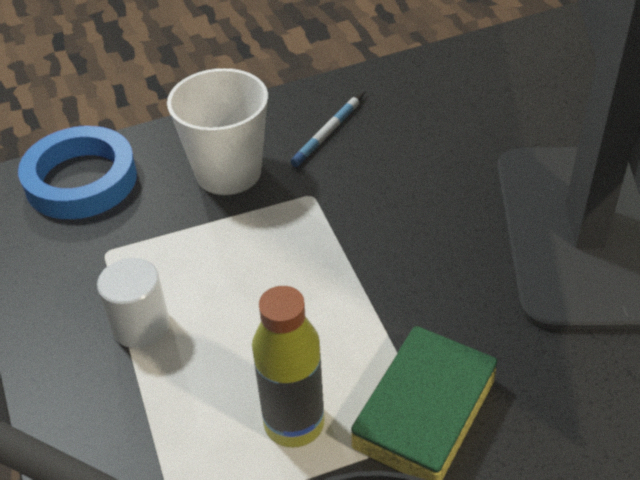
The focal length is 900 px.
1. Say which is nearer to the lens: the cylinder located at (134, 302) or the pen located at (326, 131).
I'd say the cylinder.
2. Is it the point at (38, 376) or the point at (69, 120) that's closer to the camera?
The point at (38, 376) is closer.
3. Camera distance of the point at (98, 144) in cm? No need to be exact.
It's 90 centimeters away.
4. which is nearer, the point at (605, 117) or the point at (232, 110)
I'd say the point at (605, 117).
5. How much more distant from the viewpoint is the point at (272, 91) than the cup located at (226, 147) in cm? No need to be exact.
Approximately 16 centimeters.
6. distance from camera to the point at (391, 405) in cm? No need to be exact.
Roughly 66 centimeters from the viewpoint.
